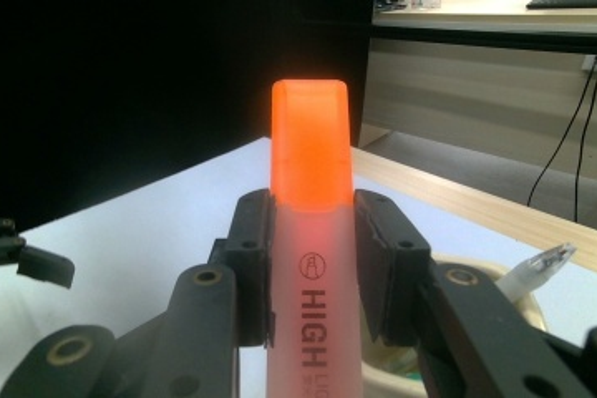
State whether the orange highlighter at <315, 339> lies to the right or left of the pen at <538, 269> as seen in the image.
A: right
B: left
B

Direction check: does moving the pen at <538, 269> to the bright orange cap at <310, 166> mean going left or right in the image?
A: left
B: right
A

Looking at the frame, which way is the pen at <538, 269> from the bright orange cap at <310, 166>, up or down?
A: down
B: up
A

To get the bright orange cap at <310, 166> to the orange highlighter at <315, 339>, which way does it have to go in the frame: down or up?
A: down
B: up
A

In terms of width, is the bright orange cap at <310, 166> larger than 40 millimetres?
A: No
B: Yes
A

